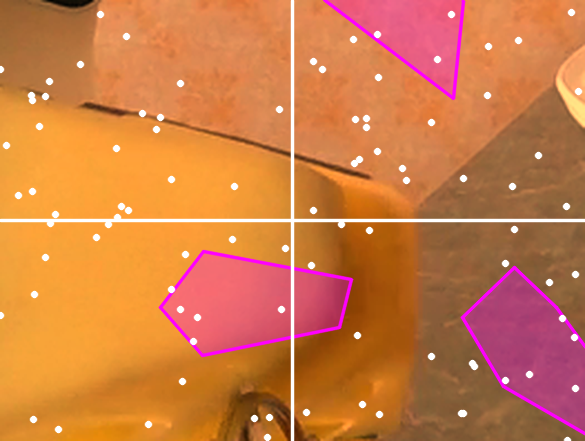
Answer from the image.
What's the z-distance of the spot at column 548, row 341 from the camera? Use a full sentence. Looking through the camera, the spot at column 548, row 341 is about 47.2 centimetres away.
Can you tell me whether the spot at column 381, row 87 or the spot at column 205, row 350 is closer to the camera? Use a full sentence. Between the spot at column 205, row 350 and the spot at column 381, row 87, the nearer to the camera turns out to be the spot at column 205, row 350.
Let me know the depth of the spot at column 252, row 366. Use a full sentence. The camera sees the spot at column 252, row 366 at a depth of 7.4 centimetres.
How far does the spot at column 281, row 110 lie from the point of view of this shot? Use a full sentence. The spot at column 281, row 110 appears at a camera distance of 72.1 centimetres.
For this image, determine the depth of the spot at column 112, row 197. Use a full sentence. In camera coordinates, the spot at column 112, row 197 has a depth of 7.4 centimetres.
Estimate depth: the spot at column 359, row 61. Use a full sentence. Looking through the camera, the spot at column 359, row 61 is about 73.0 centimetres away.
